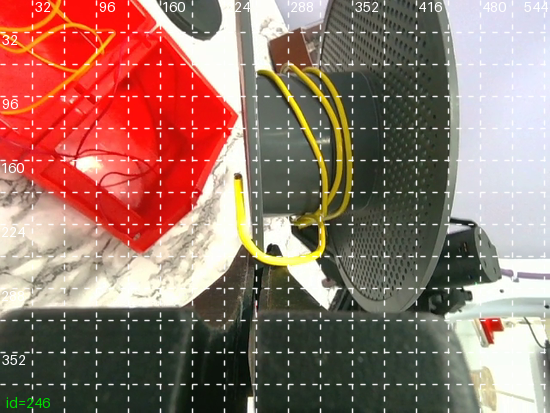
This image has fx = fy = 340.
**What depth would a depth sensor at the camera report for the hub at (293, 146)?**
15.6 cm

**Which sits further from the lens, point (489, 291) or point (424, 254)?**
Point (489, 291)

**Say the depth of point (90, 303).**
29.2 cm

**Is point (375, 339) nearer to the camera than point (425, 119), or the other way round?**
Point (375, 339)

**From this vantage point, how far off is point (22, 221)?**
26.6 cm

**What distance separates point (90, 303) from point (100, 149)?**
14.6 cm

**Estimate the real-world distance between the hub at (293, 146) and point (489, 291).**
41.3 cm

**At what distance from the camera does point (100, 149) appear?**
32.7 cm

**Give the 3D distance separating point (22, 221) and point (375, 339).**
31.6 cm

